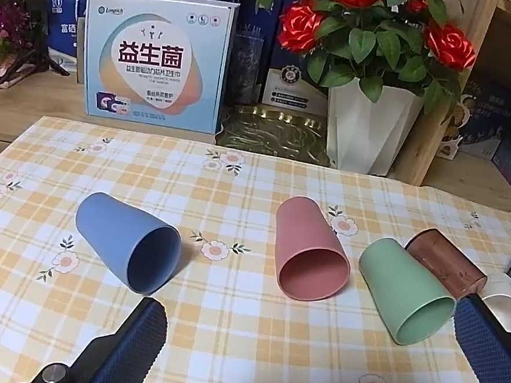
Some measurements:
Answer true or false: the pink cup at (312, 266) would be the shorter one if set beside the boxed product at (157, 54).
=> True
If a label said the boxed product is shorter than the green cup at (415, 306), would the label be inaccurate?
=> Yes
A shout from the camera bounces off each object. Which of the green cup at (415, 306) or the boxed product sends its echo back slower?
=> The boxed product
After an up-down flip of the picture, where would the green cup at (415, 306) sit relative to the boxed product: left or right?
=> Right
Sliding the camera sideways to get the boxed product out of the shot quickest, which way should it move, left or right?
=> Right
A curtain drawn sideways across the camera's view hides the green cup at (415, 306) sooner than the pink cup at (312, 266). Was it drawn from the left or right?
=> Right
